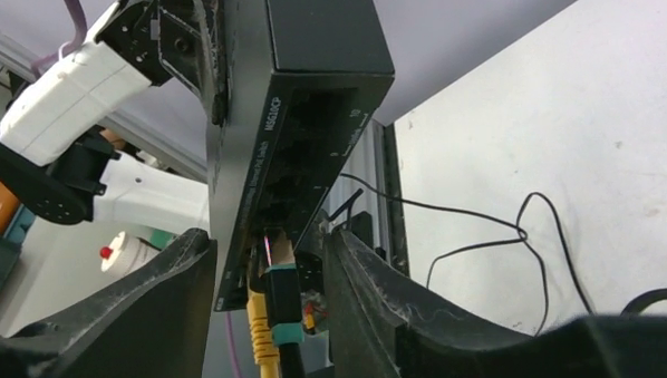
Any idea how far point <603, 114> is from point <209, 268>?
1: 491 millimeters
2: 257 millimeters
3: 135 millimeters
4: 70 millimeters
1: 491 millimeters
Now find how far point <180, 347> is from point <505, 251>.
1: 698 millimeters
2: 459 millimeters
3: 1060 millimeters
2: 459 millimeters
Could you check if point <168, 264> is closer to the camera than 60 millimeters?
1: No
2: Yes
1: No
